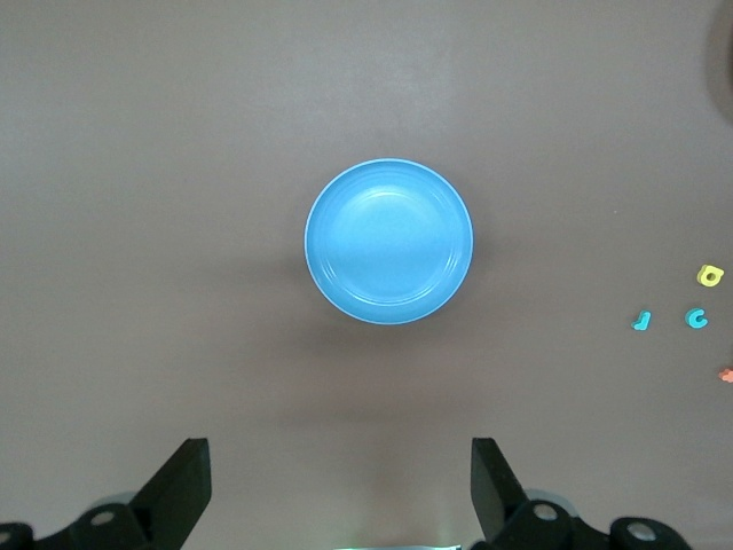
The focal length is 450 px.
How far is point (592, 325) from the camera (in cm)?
57.1
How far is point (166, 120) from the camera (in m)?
0.506
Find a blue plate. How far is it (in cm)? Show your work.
Pixel: (389, 241)
Edges: (329, 301), (447, 182)
Apparent size = sqrt((447 - 329)**2 + (301 - 182)**2) = 168 px
True size ~ 19.7 cm
Distance = focal length * true size / apparent size = 450 * 19.7 / 168 = 52.8 cm
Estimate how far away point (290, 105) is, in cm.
50.3
